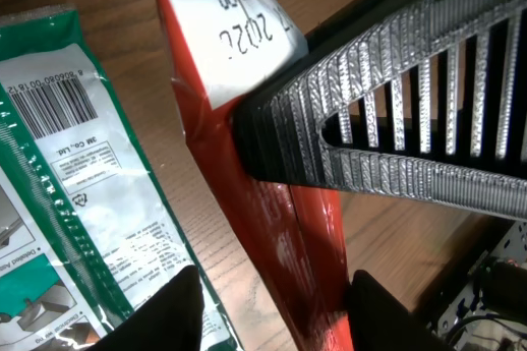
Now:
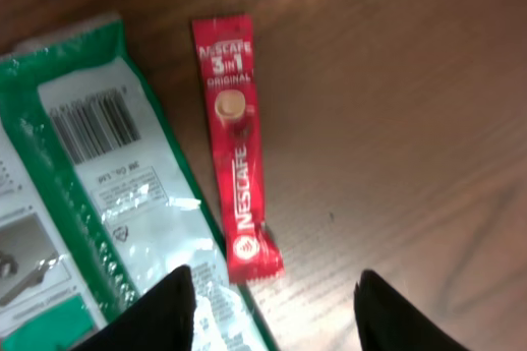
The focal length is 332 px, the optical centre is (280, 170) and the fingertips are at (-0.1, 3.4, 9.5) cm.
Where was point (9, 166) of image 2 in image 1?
out of view
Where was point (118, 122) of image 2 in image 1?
[76, 102]
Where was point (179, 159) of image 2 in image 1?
[130, 135]
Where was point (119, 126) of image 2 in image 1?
[77, 106]
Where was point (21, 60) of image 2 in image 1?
out of view
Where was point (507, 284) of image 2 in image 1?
[369, 226]
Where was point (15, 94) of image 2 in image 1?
out of view
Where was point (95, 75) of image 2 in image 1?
[51, 59]
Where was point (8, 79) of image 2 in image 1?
out of view
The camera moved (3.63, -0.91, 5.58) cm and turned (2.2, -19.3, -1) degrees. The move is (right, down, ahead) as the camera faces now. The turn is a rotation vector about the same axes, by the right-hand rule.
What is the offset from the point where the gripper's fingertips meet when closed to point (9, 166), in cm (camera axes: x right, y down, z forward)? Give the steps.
Same point in image 1: out of view, so can't triangulate
Estimated depth ≈ 16.3 cm
Right of the camera ≈ -13.5 cm
Down from the camera ≈ -0.2 cm
Offset = (right, down, depth) - fingertips = (-13.5, -0.2, 16.3) - (-0.1, 3.4, 9.5) = (-13.4, -3.6, 6.8) cm
Is that point where the fingertips would close? no
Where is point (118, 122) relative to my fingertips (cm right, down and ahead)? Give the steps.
Same point in image 1: (76, 102)
Lens distortion: small
With the camera's turn undone = (76, 102) rotated by (-2.2, 19.3, 1) degrees = (209, 121)
Parallax in x = 209 - 118 = 91 px
Pixels from centre = 209 - 280 = -71 px
Depth = (focal length * move right - pixels from centre * move ahead) / parallax = (332 * 3.63 - (-71) * 5.58) / 91 = (1205.16 - (-396.18)) / 91 = 1601.34 / 91 = 17.6 cm
Right of the camera = (x - centre x) * depth / focal length = (118 - 280) * 17.6 / 332 = -8.6 cm
Down from the camera = (y - centre y) * depth / focal length = (122 - 170) * 17.6 / 332 = -2.5 cm
Offset = (right, down, depth) - fingertips = (-8.6, -2.5, 17.6) - (-0.1, 3.4, 9.5) = (-8.5, -5.9, 8.1) cm
Is that point where the fingertips would close? no
